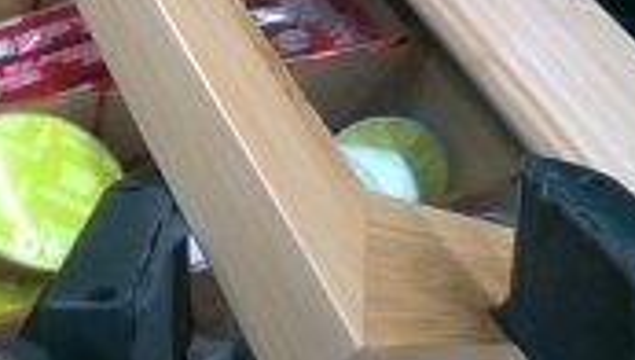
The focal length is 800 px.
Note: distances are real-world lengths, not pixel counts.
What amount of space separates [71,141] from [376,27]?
5.98 inches

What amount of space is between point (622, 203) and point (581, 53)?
439 mm

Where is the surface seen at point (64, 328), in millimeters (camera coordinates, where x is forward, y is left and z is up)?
(71, 23, -13)

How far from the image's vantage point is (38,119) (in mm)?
239

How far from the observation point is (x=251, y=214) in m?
0.094

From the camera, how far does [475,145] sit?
30.9 centimetres

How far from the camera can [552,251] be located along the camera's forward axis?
93 millimetres

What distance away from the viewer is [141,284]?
0.251ft

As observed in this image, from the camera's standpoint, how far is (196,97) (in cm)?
10.2

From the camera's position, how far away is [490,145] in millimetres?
304

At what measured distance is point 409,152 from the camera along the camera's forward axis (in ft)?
1.002

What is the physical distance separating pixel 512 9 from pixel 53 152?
0.354 m

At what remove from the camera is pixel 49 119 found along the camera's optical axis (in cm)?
24.1

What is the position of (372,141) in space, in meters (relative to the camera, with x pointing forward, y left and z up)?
(0.303, -0.020, 0.015)

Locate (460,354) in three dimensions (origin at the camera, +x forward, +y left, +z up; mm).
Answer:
(106, -19, -23)
